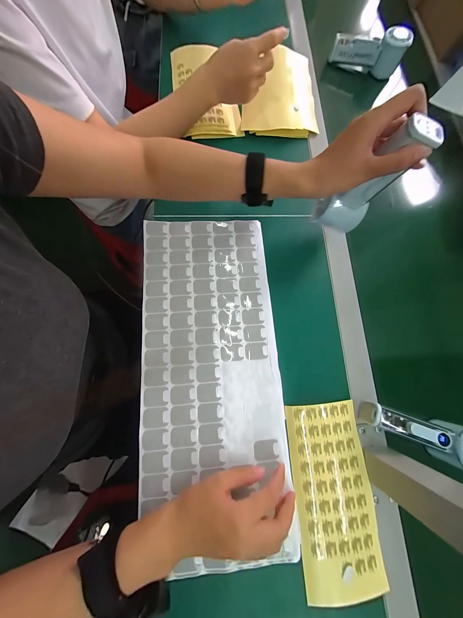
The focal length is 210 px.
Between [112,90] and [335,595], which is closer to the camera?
[335,595]

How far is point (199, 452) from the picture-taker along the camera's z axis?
28.6 centimetres

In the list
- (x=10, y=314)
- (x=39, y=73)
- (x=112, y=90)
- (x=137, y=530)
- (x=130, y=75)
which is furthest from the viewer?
(x=130, y=75)

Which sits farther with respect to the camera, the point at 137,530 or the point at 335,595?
the point at 335,595

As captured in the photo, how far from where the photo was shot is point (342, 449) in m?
0.29

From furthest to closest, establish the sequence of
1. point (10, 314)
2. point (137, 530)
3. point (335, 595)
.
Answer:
point (335, 595), point (137, 530), point (10, 314)

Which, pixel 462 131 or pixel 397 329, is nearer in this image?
pixel 462 131

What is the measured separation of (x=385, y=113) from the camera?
0.21 metres

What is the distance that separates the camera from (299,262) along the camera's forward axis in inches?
15.79

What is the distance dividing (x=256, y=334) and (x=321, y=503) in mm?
230

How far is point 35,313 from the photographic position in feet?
0.67

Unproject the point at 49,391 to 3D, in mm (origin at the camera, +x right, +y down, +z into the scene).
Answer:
(-180, 82, 211)

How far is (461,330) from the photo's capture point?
875 mm

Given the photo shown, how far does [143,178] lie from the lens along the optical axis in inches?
11.07

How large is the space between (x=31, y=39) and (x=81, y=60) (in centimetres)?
10.6

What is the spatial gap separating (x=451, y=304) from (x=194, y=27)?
1.24 metres

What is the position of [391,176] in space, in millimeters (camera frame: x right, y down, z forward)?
(195, -162, 260)

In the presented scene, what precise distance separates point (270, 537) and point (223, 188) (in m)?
0.41

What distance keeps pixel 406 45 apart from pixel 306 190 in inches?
20.99

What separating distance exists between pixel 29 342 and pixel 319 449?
1.162ft

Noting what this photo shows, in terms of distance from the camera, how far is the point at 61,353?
8.90 inches

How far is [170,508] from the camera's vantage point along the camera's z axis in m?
0.24

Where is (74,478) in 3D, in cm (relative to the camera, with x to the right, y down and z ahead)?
(-65.2, 70.5, 88.5)
